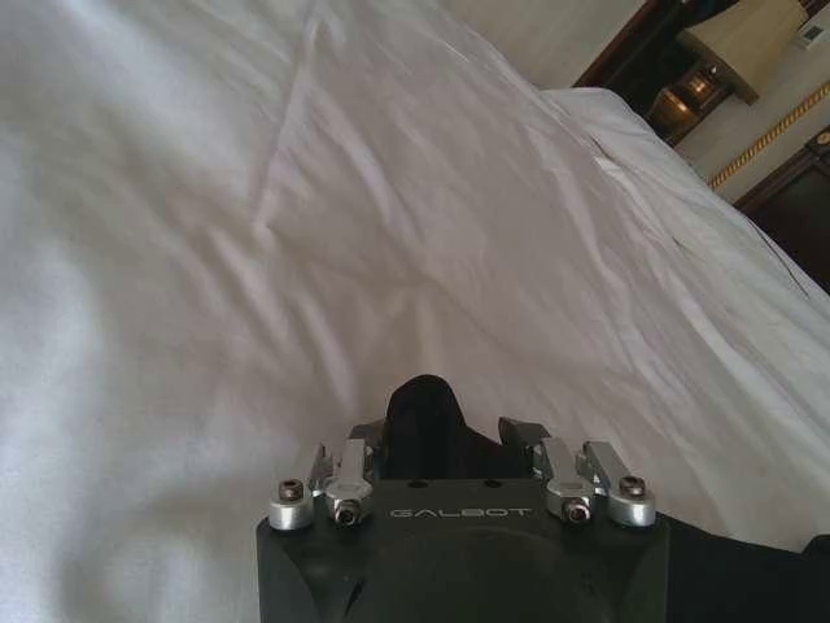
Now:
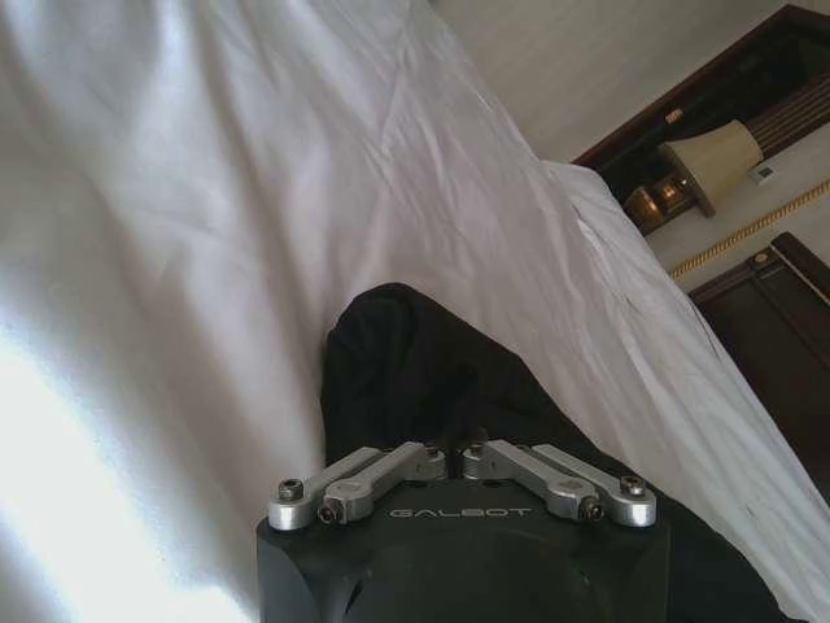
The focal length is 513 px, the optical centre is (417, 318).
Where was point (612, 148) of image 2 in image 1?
[620, 54]
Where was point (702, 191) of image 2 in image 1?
[737, 75]
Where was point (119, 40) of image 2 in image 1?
out of view
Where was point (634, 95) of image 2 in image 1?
out of view
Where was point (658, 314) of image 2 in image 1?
[717, 253]
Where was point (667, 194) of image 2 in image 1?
[696, 88]
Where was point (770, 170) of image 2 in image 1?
[819, 29]
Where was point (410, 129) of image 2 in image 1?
[320, 153]
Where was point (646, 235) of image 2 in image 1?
[679, 143]
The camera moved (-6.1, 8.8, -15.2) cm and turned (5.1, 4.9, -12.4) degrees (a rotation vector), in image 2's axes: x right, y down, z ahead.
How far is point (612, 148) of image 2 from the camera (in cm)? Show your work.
Same point in image 1: (620, 54)
Lens distortion: small
Corrected for the turn = (620, 54) rotated by (-5.1, -4.9, 12.4) degrees = (608, 157)
Shift in y = 157 - 148 = 9 px, too small to triangulate
Estimated depth ~ 355.9 cm
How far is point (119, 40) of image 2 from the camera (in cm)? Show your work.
Same point in image 1: out of view, so can't triangulate
Estimated depth ~ 21.6 cm
